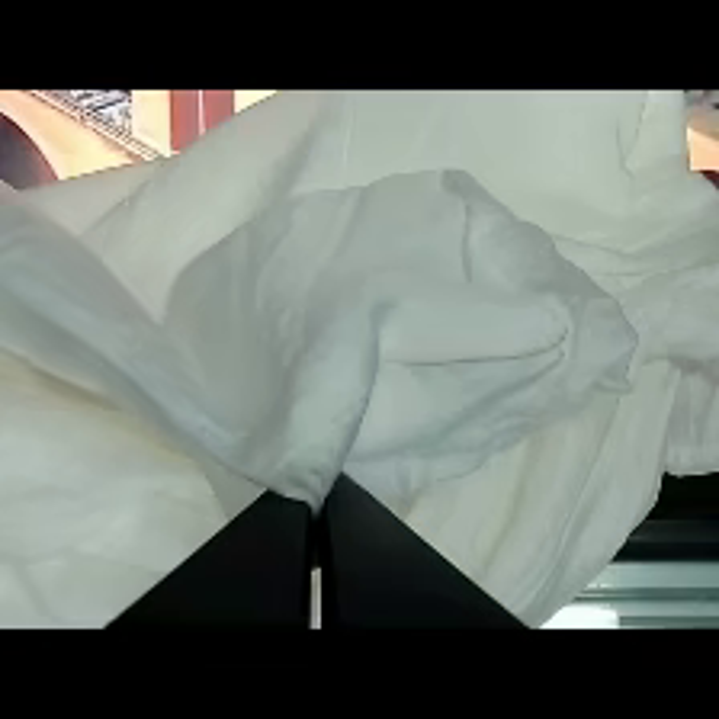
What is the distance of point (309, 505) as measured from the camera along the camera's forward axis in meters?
0.143

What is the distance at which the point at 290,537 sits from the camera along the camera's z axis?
0.127 meters

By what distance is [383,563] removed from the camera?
0.388 ft

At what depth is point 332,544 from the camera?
0.131 meters

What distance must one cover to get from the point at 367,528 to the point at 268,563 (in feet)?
0.078

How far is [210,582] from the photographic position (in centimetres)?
10.9

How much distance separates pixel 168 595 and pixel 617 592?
0.352 meters

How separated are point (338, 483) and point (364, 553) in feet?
0.103

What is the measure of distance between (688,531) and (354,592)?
33.5 centimetres

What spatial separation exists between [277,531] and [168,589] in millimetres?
27

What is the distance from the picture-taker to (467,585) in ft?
0.371

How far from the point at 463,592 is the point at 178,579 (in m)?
0.043

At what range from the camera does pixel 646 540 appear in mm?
388

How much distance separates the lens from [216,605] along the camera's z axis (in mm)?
102

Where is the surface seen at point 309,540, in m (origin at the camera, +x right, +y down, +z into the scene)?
(0.000, 0.027, 0.138)

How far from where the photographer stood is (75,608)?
12.10 inches

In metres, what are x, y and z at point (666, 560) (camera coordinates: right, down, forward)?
(0.187, 0.085, 0.390)

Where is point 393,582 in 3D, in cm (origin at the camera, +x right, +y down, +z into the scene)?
(1.2, 2.8, 11.2)
